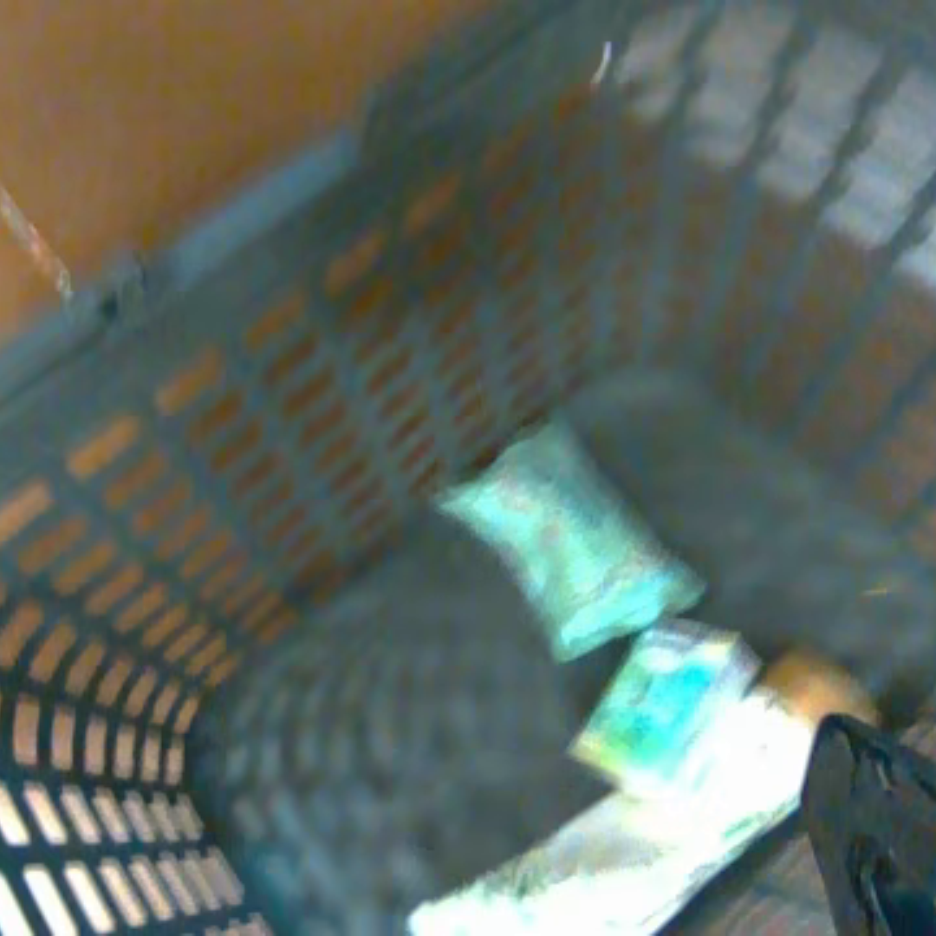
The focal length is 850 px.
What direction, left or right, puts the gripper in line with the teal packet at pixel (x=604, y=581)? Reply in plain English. To bring the tool in line with the teal packet at pixel (x=604, y=581), nudge it right.
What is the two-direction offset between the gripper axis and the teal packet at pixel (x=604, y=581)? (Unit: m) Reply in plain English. In the gripper frame, pointing the fingers straight at the teal packet at pixel (x=604, y=581) calls for a shift of 0.099 meters to the right and 0.154 meters down.
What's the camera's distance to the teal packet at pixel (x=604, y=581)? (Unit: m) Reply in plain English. Seen from the camera, the teal packet at pixel (x=604, y=581) lies at a depth of 0.404 meters.
